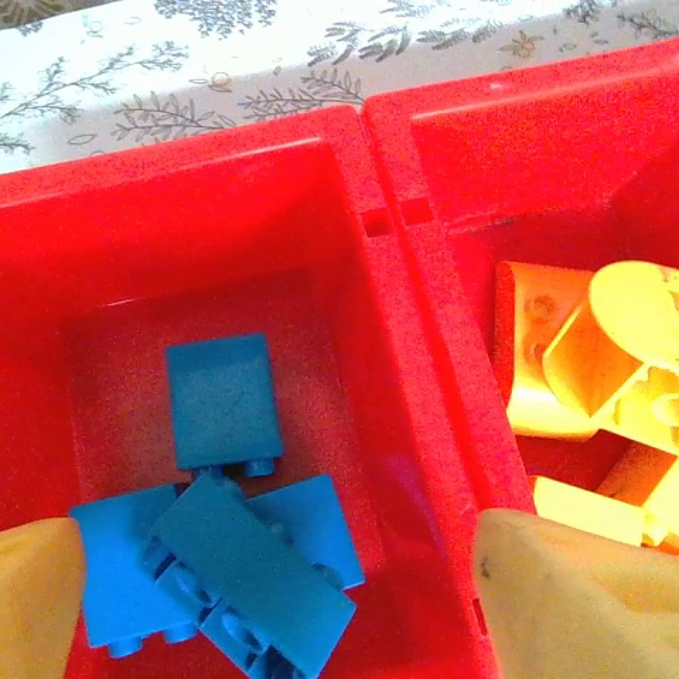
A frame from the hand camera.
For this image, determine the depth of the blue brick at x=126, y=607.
It's 15.2 centimetres away.
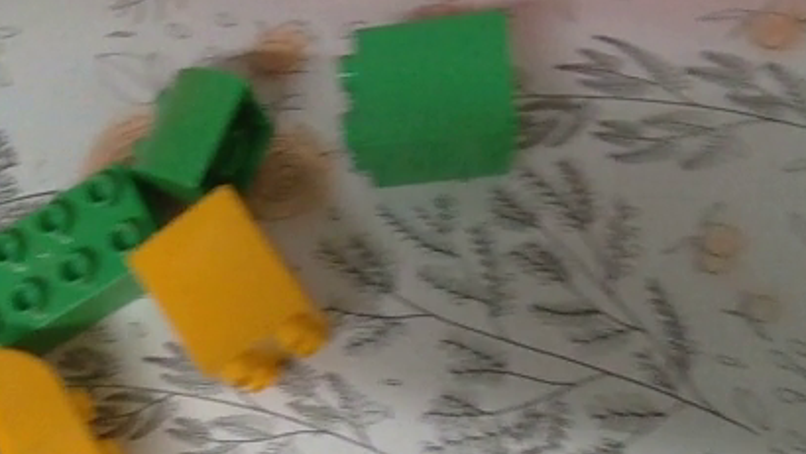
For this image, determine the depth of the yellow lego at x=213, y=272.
It's 19.0 centimetres away.
